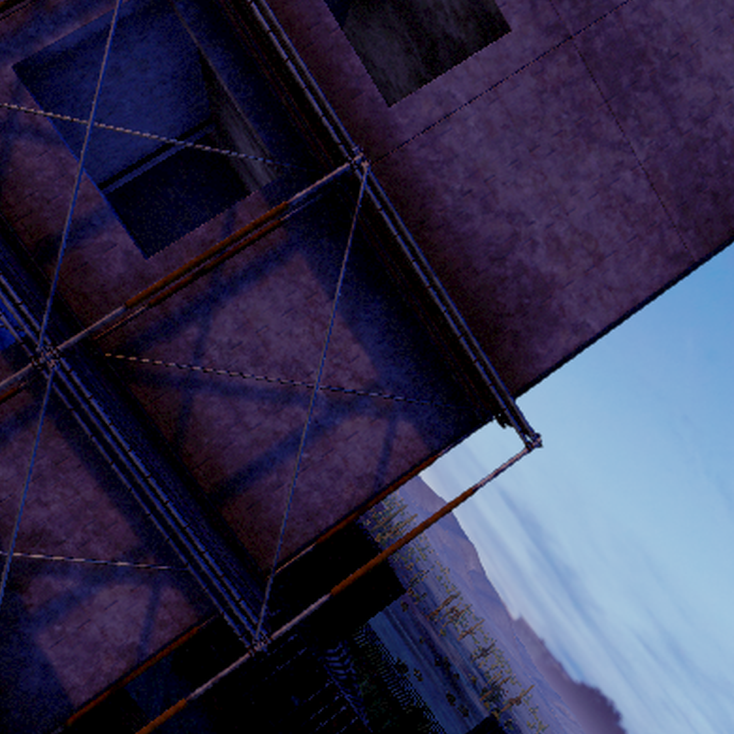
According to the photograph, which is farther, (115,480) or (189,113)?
(189,113)

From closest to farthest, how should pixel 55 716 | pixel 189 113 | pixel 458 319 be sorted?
pixel 458 319, pixel 55 716, pixel 189 113

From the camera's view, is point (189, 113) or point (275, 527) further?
point (189, 113)

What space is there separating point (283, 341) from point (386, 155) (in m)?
3.04

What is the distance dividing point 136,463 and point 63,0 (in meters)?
5.99

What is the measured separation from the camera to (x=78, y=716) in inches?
324

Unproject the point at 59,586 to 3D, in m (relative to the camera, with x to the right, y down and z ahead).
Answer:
(-4.14, 2.92, 8.26)

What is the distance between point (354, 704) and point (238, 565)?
11.4 m

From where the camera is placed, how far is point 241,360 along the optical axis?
8.37 metres

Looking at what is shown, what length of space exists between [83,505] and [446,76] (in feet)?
25.7

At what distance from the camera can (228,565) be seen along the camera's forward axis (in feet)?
24.5

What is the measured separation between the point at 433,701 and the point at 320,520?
7225cm

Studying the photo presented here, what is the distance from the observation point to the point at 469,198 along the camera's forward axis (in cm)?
873

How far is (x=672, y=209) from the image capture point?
9.37m

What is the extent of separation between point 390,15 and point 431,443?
30.4 feet

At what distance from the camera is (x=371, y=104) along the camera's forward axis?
831 cm

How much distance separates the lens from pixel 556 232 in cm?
904

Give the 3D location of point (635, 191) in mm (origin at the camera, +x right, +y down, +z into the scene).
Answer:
(4154, -2747, 9211)

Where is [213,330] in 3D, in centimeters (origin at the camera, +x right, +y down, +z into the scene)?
(-211, -53, 825)

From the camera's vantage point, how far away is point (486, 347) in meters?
9.04

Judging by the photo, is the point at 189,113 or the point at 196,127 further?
the point at 196,127

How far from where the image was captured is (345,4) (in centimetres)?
1351

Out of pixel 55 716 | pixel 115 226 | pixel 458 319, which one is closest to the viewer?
pixel 458 319
